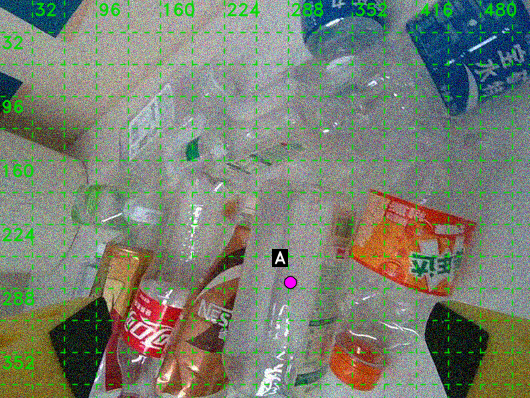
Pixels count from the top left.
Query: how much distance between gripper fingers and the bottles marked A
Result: 105 millimetres
